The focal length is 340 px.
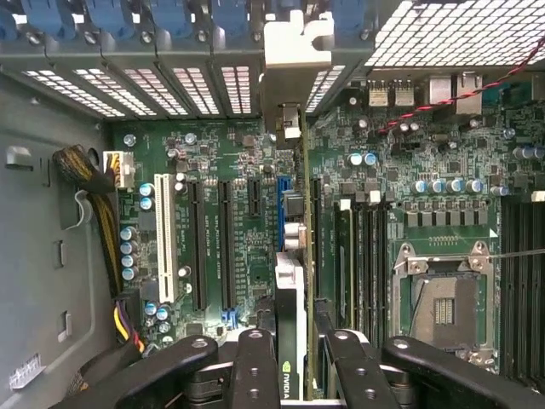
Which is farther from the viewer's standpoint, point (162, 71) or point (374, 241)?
point (374, 241)

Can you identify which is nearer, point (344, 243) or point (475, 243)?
point (344, 243)

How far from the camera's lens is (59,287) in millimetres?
174

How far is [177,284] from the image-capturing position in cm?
23.2

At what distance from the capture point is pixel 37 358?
15.5 cm

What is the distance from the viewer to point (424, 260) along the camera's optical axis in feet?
0.783

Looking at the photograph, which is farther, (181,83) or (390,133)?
(390,133)

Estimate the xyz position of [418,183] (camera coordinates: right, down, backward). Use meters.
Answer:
(0.102, -0.017, -0.232)

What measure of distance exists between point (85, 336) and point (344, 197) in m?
0.188

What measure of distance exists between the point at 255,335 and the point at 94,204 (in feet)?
0.492

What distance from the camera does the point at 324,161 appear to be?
23.7 centimetres

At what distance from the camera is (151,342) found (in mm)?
237

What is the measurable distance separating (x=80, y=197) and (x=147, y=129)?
70 millimetres

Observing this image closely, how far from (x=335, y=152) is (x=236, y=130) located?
0.235 ft

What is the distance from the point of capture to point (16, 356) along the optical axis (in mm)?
142

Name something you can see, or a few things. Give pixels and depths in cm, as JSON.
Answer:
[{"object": "green motherboard", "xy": [214, 170], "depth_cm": 23.5}, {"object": "gpu", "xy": [289, 290], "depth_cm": 13.1}]

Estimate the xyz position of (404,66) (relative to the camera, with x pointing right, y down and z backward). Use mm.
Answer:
(80, -85, -201)

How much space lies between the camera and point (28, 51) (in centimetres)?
12.1
